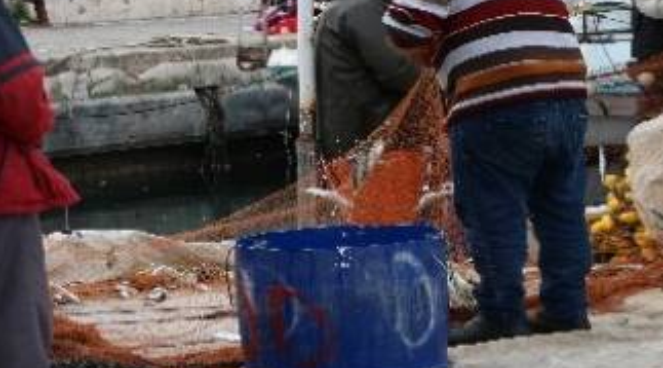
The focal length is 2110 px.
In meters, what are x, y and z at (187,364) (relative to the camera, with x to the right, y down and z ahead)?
(-0.55, 0.69, 8.07)

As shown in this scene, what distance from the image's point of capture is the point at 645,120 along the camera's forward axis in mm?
11536

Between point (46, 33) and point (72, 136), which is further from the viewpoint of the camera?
point (46, 33)

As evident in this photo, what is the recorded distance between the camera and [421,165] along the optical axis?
1022cm

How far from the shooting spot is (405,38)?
8.19m

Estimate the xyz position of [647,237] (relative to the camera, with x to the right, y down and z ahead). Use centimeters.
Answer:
(157, 26, 1054)

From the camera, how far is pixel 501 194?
8217 millimetres

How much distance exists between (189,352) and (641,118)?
13.8ft

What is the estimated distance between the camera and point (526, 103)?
8.13m

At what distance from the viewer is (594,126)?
13285 mm

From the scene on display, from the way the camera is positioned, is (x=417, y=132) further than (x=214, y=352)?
Yes

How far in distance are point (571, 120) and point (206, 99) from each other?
570 inches

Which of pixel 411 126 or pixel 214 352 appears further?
pixel 411 126

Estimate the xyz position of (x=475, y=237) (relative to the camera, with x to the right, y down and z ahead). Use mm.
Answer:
(566, 210, 8335)

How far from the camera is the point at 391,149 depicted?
10335 millimetres

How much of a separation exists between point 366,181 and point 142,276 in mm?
1301

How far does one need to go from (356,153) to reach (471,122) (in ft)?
7.58

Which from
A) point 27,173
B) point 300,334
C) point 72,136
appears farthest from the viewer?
point 72,136

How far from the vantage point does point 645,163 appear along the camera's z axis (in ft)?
34.4

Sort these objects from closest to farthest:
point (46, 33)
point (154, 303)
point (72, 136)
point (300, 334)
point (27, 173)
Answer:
point (27, 173)
point (300, 334)
point (154, 303)
point (72, 136)
point (46, 33)

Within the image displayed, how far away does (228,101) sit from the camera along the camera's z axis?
22.6 meters

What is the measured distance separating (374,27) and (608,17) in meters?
7.71

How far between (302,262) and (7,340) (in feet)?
5.06
